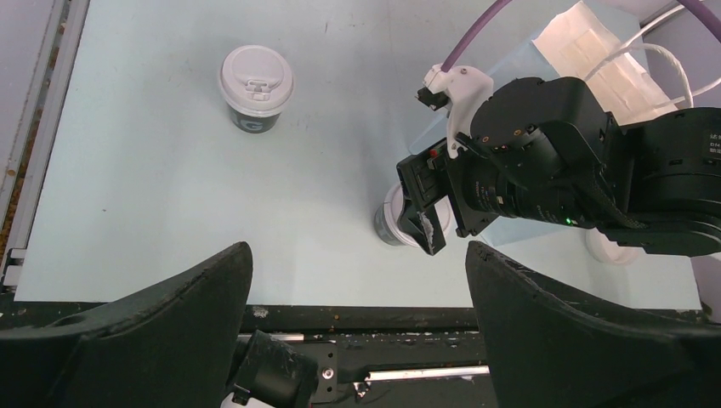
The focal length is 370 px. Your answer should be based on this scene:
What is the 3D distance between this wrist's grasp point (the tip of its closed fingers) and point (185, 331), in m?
0.073

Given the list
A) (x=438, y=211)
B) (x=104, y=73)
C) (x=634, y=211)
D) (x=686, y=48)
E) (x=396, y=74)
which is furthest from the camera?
(x=686, y=48)

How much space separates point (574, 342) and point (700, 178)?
194 millimetres

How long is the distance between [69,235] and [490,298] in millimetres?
472

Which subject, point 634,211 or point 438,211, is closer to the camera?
point 634,211

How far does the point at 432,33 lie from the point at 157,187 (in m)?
0.522

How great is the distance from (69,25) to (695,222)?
26.58 inches

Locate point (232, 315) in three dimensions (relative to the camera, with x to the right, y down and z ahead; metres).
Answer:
(-0.044, 0.038, 0.125)

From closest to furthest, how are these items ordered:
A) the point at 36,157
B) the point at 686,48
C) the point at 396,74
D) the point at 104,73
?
the point at 36,157 < the point at 104,73 < the point at 396,74 < the point at 686,48

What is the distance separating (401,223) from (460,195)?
3.48 inches

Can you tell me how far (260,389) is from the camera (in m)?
0.300

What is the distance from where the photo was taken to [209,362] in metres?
0.106

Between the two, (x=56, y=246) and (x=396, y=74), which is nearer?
(x=56, y=246)

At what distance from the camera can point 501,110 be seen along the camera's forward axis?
239 mm

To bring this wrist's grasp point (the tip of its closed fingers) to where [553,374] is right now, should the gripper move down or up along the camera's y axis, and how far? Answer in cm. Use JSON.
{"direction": "down", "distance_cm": 2.0}

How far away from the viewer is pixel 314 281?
48.7 centimetres

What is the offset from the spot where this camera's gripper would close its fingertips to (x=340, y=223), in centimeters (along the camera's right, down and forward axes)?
(-3.0, 0.9, 36.9)

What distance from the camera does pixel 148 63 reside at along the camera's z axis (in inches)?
18.95

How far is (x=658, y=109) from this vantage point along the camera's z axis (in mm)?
385

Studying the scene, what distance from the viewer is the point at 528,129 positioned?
0.709 feet

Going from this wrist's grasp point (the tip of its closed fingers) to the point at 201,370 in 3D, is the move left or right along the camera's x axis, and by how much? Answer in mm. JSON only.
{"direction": "left", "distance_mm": 44}

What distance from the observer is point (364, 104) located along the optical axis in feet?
1.893

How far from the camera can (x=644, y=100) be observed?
390mm

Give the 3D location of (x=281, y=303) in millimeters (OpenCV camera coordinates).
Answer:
(-104, 126, 467)

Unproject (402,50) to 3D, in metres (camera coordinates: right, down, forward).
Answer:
(0.069, -0.267, 0.628)

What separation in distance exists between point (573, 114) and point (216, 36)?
0.497m

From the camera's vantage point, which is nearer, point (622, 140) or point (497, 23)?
point (622, 140)
